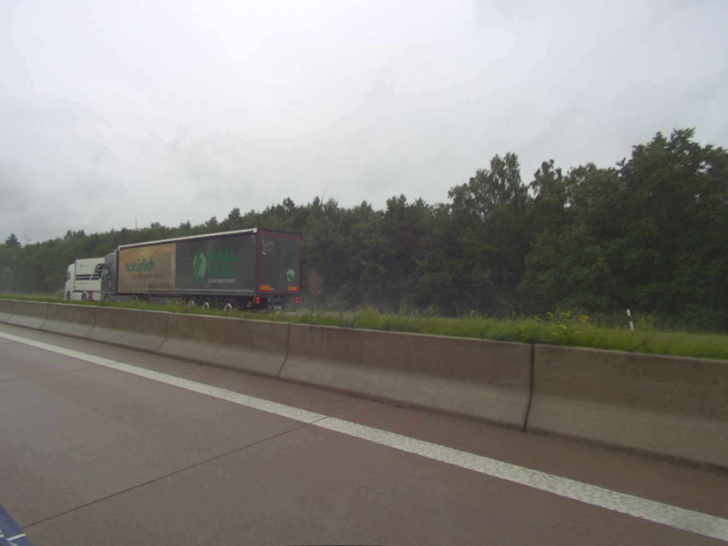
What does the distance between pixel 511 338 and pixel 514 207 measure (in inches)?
2167

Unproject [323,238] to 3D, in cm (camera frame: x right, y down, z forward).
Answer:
(-172, -142, 1894)

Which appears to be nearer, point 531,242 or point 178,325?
point 178,325

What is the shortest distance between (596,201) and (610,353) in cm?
4475

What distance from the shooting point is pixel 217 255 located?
2122 cm

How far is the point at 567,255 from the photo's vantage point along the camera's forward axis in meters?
44.0

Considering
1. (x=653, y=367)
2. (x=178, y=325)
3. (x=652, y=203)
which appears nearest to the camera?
(x=653, y=367)

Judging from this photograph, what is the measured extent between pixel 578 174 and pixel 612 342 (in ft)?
183

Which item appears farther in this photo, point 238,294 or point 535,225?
point 535,225

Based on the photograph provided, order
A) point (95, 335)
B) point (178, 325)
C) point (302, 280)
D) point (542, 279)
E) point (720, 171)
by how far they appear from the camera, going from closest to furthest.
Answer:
1. point (178, 325)
2. point (95, 335)
3. point (302, 280)
4. point (720, 171)
5. point (542, 279)

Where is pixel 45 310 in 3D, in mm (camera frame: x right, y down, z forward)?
(-9529, 1097, 13082)

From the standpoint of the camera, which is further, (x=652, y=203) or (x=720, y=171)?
(x=652, y=203)

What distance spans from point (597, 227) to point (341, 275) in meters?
34.3

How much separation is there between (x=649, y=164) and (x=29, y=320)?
45.6 m

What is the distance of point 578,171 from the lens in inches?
2147

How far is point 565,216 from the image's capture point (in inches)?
2036

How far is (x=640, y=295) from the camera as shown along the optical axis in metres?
39.8

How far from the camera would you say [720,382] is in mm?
3675

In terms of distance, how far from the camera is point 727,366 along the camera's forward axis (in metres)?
3.71

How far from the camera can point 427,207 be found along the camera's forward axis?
171ft

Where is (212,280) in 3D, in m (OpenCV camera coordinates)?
(-7.29, 0.32, 21.50)

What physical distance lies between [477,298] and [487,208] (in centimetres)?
1073

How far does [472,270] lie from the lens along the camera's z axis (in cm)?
5251
